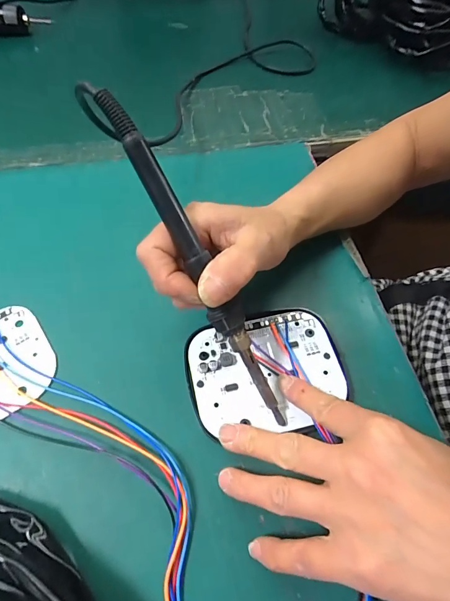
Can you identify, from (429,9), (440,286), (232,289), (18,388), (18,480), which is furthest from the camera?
(429,9)

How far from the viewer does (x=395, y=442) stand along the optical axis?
0.536 feet

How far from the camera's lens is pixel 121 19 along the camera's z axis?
56.1 cm

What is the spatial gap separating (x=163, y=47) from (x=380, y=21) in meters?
0.337

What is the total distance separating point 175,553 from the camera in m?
0.201

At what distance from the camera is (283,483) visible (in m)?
0.190

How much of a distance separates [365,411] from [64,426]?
188 millimetres

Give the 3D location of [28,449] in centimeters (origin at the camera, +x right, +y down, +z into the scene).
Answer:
(-12.7, 9.6, 23.1)

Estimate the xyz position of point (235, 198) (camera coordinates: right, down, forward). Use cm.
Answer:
(1.2, -11.5, 40.2)

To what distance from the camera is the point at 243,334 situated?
214 millimetres

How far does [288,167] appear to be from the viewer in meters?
0.397

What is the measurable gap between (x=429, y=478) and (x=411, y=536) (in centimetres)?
2.4

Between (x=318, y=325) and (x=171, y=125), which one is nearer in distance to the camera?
(x=318, y=325)

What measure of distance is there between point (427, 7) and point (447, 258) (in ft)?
1.827

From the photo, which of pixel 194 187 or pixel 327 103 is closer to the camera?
pixel 194 187

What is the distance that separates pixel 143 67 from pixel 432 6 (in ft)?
1.413

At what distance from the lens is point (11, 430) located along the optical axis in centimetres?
23.6

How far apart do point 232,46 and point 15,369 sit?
0.603 metres

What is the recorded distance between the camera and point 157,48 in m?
0.578

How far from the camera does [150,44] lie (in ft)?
1.878

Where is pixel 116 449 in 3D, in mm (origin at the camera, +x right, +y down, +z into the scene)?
(-70, 96, 231)

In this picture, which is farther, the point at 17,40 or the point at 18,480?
the point at 17,40

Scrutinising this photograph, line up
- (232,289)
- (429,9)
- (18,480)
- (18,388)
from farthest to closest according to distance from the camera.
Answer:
(429,9)
(18,388)
(18,480)
(232,289)
